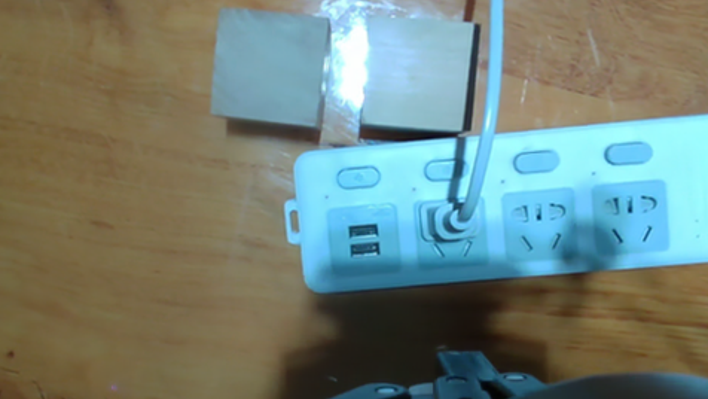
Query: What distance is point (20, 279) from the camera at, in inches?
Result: 14.0 inches or so.
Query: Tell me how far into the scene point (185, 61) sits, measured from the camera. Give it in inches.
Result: Estimated at 13.8 inches.
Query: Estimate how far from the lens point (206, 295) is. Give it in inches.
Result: The depth is 14.0 inches.
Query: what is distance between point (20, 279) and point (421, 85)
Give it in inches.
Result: That's roughly 9.2 inches.
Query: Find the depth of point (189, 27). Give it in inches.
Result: Around 13.7 inches.
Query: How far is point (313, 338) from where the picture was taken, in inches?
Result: 14.0 inches.
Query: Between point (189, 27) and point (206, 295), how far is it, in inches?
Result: It's about 5.5 inches.
